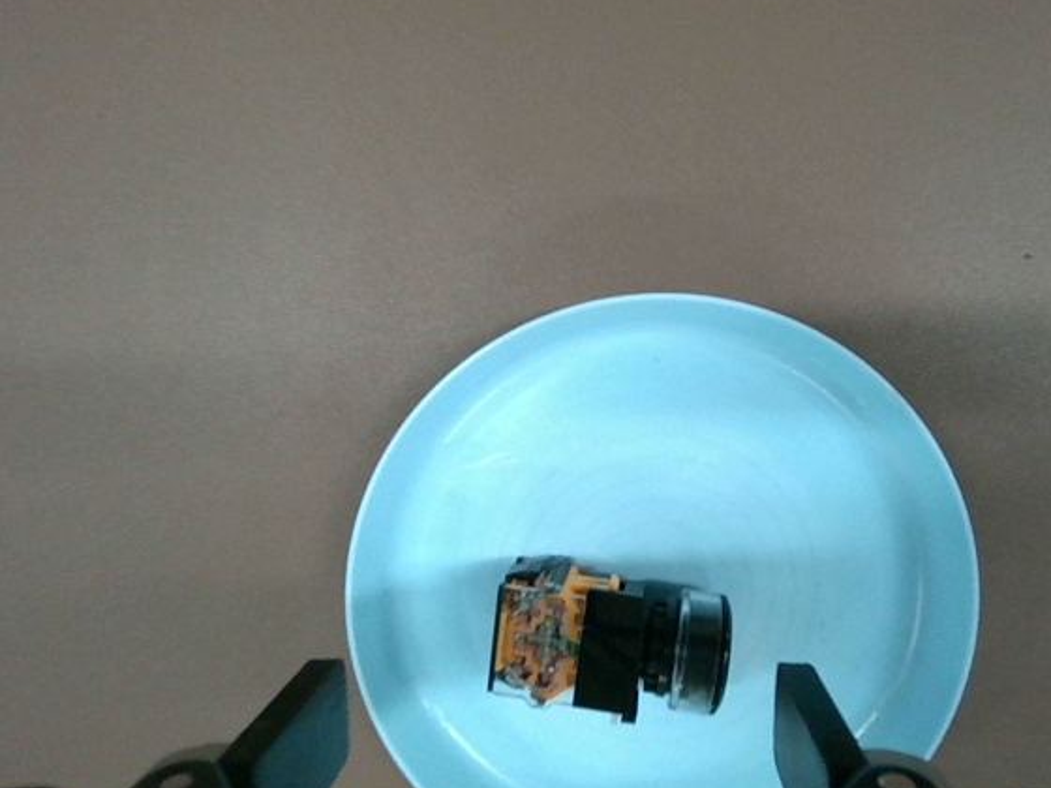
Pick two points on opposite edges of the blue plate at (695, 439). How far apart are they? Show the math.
Physical size ≈ 18.4 cm
Opposite edges: (348, 582), (976, 582)
Size in the image = 976 - 348 = 628 px
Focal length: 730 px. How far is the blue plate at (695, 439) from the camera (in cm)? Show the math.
Depth = focal length × physical size / size in the image = 730 × 18.4 / 628 = 21.4 cm
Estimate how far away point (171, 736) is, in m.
0.241
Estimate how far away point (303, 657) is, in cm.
23.7
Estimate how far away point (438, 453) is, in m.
0.217
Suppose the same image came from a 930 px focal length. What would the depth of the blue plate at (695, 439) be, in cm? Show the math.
Depth = focal length × physical size / size in the image = 930 × 18.4 / 628 = 27.2 cm
